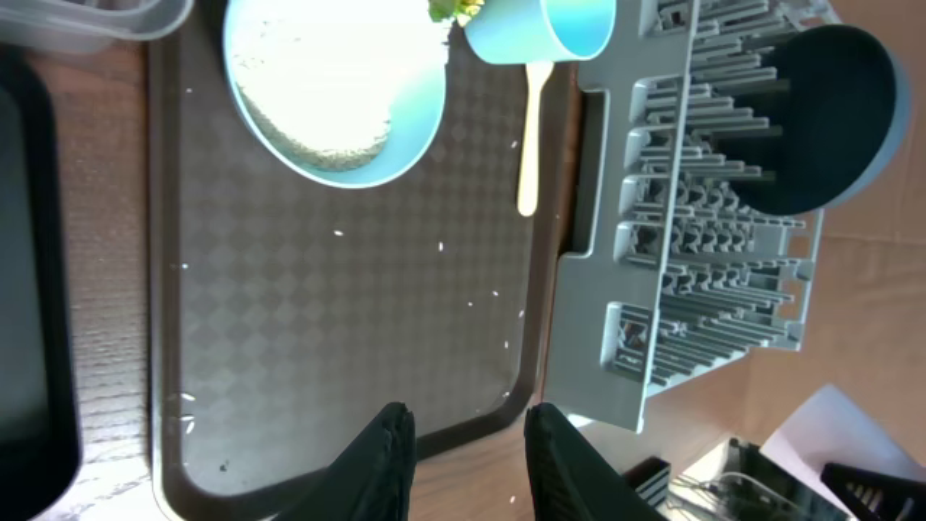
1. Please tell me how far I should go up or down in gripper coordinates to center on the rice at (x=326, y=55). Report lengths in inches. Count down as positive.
-2.4
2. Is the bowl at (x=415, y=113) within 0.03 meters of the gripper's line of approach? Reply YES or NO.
NO
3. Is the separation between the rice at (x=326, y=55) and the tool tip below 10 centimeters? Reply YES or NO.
NO
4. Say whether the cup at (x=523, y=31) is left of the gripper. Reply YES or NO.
NO
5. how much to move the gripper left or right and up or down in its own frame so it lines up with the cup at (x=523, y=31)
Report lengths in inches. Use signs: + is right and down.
(1.4, -2.9)
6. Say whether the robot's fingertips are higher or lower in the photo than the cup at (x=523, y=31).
lower
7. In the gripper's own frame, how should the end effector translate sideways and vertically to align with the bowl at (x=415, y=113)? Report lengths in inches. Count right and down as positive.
(-1.2, -1.1)
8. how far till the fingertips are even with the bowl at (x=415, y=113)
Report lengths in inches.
8.7
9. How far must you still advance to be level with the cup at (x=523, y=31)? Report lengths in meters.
0.253
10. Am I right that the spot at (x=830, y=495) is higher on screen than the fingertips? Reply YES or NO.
NO
